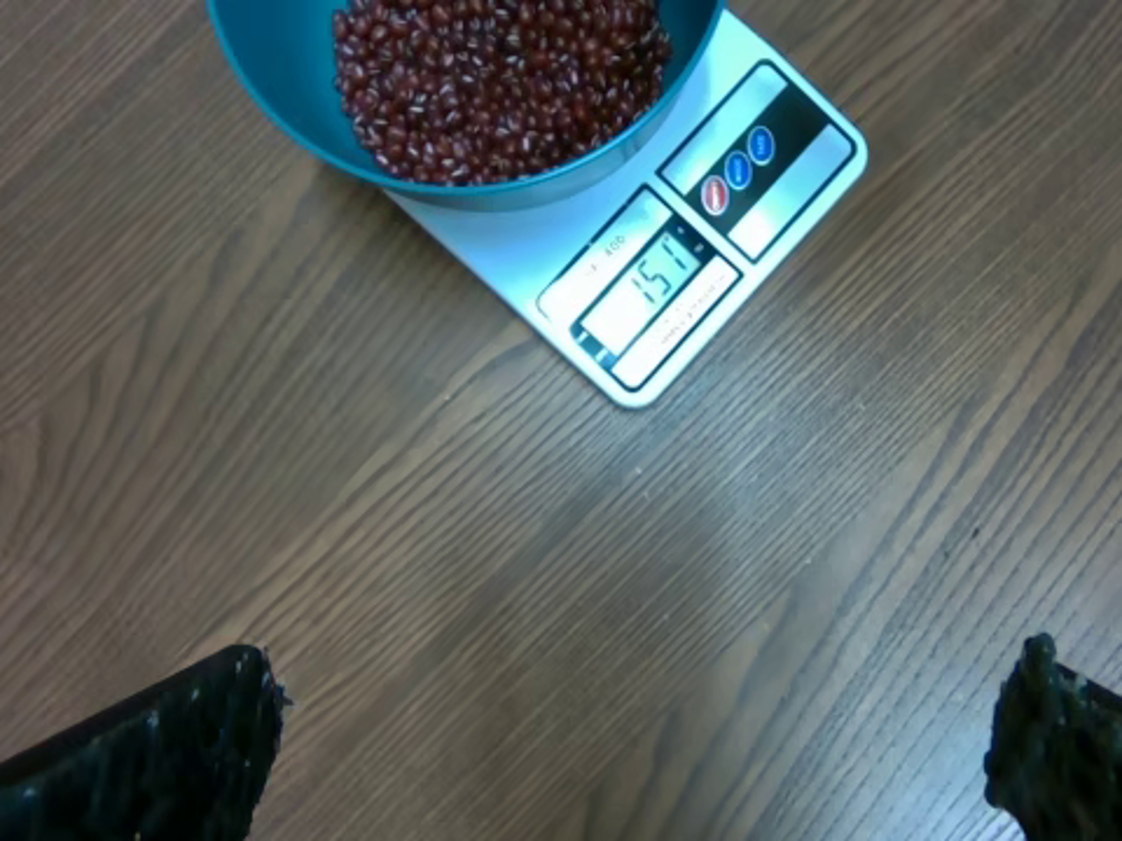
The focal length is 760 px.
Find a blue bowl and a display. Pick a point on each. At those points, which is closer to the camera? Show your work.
Blue bowl: pixel (300, 54), depth ≈ 27.0 cm
Display: pixel (662, 269), depth ≈ 31.2 cm
Comparison: 27.0 < 31.2
Closer to the camera: blue bowl
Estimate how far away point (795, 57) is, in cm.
33.7
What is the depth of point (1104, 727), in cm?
7.5
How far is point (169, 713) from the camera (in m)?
0.075
